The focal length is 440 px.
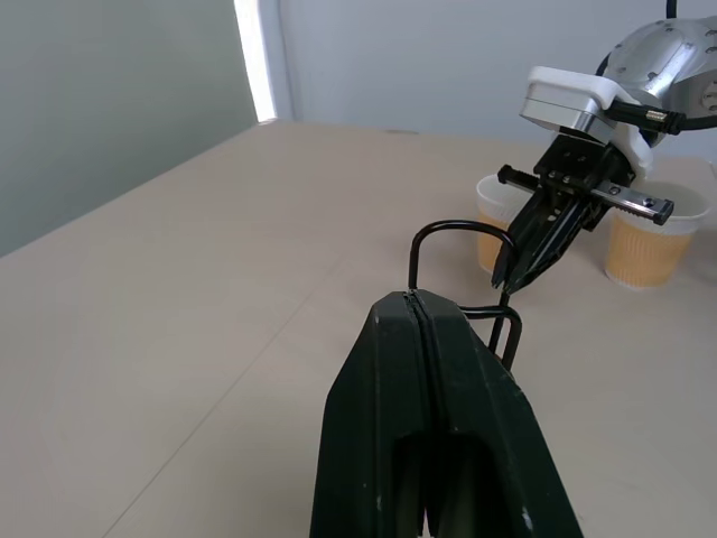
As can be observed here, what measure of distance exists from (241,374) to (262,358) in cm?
2.2

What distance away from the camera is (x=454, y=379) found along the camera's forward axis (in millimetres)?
65

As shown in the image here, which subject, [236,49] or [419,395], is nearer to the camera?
[419,395]

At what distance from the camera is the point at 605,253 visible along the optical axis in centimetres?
45.1

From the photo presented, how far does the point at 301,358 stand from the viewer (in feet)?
1.20

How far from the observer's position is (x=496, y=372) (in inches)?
2.68

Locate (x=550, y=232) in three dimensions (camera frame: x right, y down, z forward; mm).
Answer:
(122, -26, 280)

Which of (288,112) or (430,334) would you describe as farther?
(288,112)

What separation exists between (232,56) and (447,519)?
3.222 ft

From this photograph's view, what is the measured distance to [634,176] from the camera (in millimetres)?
280

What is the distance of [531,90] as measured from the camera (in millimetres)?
246

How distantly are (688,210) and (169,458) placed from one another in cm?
46.1

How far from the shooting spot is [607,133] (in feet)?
0.82

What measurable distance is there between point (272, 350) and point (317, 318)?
51 millimetres

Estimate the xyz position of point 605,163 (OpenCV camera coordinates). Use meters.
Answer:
(0.147, -0.066, 0.261)

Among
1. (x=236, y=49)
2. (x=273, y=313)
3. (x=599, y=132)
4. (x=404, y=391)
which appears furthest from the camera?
(x=236, y=49)

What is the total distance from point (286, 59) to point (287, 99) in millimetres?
78

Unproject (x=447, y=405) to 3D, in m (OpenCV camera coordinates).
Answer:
(0.012, 0.018, 0.062)

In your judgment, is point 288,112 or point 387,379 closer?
point 387,379

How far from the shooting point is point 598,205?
0.28 metres

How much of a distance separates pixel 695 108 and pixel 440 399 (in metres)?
0.31

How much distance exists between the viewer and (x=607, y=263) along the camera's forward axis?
42.5 centimetres

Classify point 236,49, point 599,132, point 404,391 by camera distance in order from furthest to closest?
point 236,49
point 599,132
point 404,391
